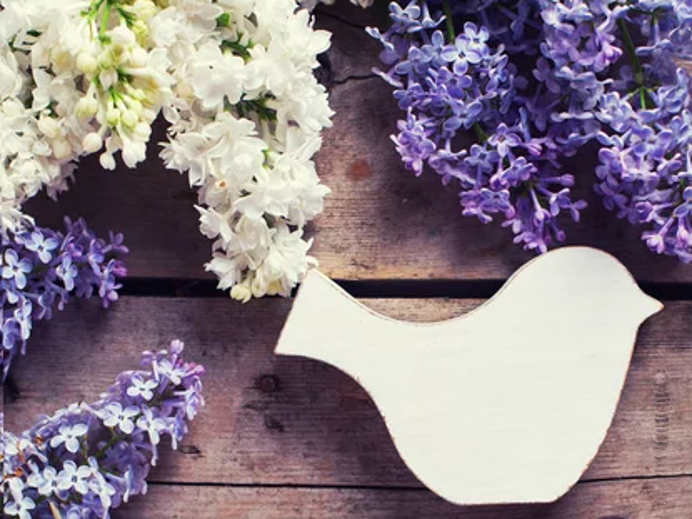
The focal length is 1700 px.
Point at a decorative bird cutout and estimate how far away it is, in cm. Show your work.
Position in the image: (489, 374)
Edge pixels: (275, 351), (626, 371)
Size in the image = √((626 − 275)² + (371 − 351)²) = 352 px
Real size ≈ 12.4 cm
Distance from the camera = focal length × real size / size in the image = 1700 × 12.4 / 352 = 59.9 cm
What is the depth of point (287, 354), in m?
0.60
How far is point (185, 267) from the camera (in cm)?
61.6
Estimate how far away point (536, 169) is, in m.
0.59
